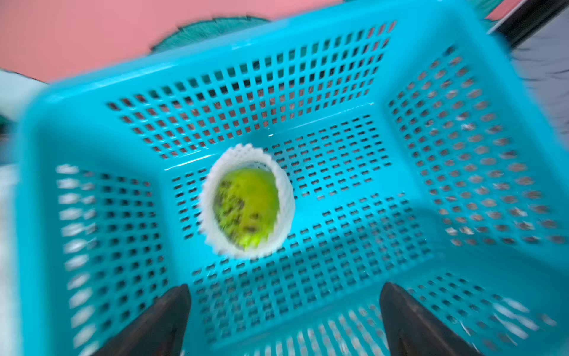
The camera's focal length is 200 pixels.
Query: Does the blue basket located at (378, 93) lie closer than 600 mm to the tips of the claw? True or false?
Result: True
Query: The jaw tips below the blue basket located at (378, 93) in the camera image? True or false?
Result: True
